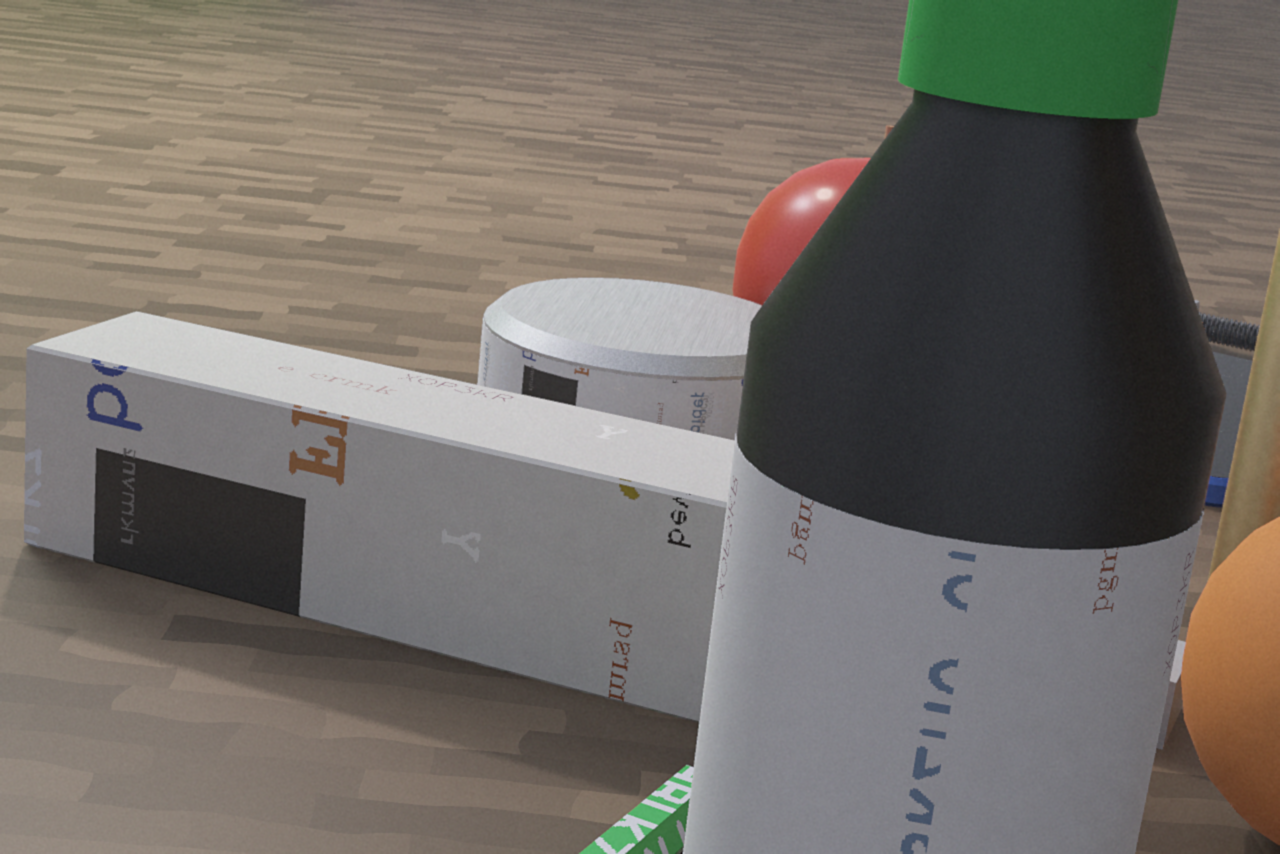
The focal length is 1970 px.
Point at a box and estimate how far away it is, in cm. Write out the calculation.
Position in the image: (384, 502)
Endpoints: (343, 627), (399, 368)
Apparent size = √((399 − 343)² + (627 − 368)²) = 265 px
True size ≈ 5.5 cm
Depth = focal length × true size / apparent size = 1970 × 5.5 / 265 = 40.9 cm
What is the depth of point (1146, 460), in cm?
21.7
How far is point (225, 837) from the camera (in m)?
0.307
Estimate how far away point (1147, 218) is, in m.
0.222
